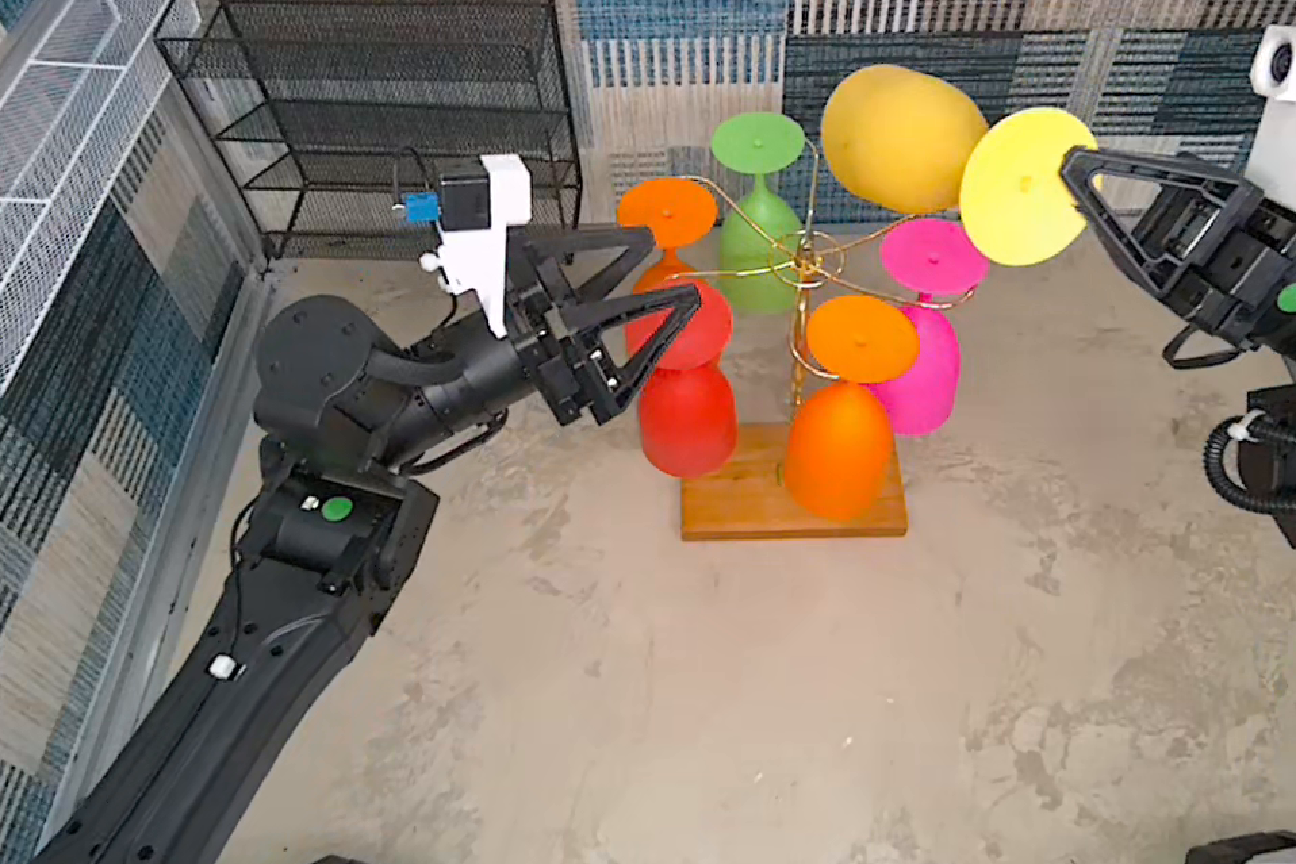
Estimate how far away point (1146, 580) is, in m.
0.963
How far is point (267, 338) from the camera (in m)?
0.496
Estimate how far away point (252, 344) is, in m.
1.164
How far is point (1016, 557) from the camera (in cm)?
96.8
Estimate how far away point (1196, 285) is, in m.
0.480
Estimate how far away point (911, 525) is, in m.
0.976
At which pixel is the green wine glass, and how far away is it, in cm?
(758, 271), 77.1 cm
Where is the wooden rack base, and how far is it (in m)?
(733, 502), 0.994 m
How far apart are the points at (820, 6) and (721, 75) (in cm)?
13.1
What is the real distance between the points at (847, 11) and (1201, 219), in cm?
63.6
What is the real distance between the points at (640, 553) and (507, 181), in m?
0.525
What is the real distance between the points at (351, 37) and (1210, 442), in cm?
88.7
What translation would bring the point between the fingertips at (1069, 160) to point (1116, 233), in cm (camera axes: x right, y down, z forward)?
2.4, 3.5, 0.4
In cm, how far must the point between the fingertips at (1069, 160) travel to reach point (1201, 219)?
7.0
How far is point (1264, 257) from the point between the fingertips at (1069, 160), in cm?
9.6
